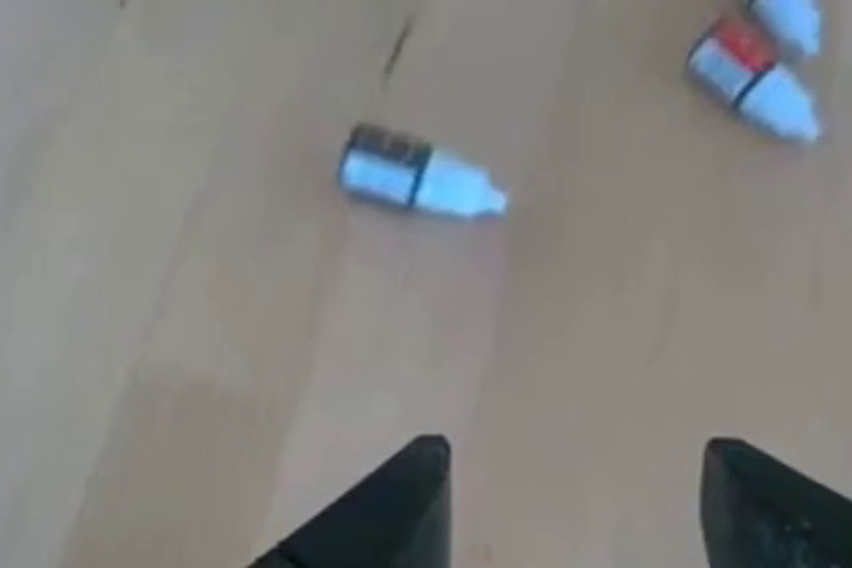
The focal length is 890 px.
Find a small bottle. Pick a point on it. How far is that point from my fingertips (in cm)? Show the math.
Where the fingertips would meet: at (577, 505), depth ≈ 10.9 cm
Small bottle: at (410, 176), depth ≈ 25.0 cm
Forward = object depth − fingertip depth = 25.0 − 10.9 = 14.1 cm
Right of the fingertips ≈ -3.3 cm
Down from the fingertips ≈ -6.9 cm
Straight-line distance = √(forward² + right² + down²) = √(14.1² + (-3.3)² + (-6.9)²) = 16.0 cm
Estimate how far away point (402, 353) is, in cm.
24.9
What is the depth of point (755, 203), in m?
0.278
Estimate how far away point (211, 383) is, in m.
0.240
